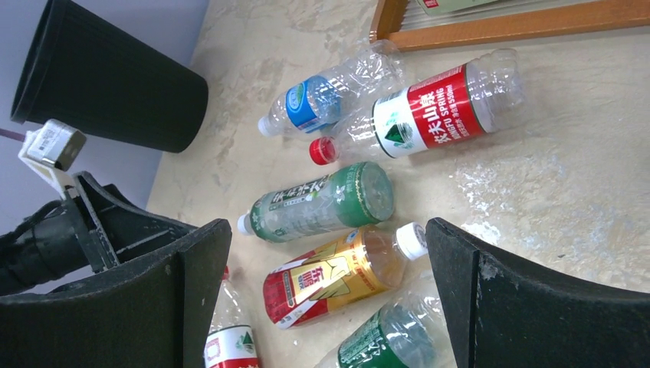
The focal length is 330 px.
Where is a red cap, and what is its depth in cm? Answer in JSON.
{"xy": [321, 147], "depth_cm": 38.1}
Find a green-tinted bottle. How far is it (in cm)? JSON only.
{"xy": [342, 201], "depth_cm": 31.9}
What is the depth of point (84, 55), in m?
0.520
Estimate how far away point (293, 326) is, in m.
0.338
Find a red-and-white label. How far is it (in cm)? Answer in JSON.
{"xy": [425, 119], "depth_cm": 28.4}
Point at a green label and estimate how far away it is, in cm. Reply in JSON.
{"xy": [364, 349], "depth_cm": 27.0}
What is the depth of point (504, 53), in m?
0.253
